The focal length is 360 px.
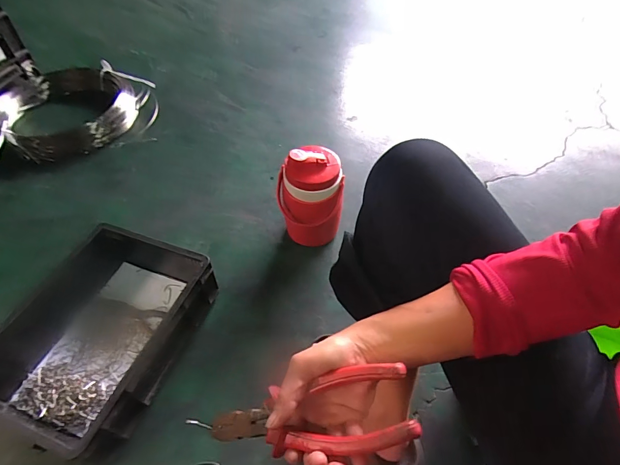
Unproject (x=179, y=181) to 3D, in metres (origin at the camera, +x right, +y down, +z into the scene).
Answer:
(-0.335, -0.131, 0.922)

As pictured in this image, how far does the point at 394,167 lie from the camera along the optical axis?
1.396 feet

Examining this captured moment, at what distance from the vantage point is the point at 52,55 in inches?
57.21

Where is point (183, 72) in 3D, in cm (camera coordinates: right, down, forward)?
(-45.1, -57.4, 128.6)

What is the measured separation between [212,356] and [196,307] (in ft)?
0.315

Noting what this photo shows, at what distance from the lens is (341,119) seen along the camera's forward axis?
3.702 ft

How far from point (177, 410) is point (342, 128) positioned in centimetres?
85.6

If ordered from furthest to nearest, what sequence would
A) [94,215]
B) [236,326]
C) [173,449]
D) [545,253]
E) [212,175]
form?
[212,175] → [94,215] → [236,326] → [173,449] → [545,253]

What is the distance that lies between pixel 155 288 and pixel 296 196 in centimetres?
34.9

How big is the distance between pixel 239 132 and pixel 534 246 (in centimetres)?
93.0

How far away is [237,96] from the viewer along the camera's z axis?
119.2 centimetres

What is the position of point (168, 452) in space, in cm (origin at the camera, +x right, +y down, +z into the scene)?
(-21.8, 34.0, 55.5)

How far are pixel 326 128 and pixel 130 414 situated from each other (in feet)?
2.841

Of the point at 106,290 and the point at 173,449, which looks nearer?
the point at 173,449

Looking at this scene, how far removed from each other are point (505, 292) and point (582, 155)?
37.70 inches

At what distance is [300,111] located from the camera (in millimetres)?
1160

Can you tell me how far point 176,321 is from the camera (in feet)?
1.966

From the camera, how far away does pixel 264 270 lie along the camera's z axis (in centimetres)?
78.1

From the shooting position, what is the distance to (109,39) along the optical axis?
1376mm

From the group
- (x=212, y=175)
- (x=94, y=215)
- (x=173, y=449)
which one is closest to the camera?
(x=173, y=449)

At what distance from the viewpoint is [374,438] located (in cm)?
27.7

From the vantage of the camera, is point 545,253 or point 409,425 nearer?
point 409,425

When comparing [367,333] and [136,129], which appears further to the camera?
[136,129]
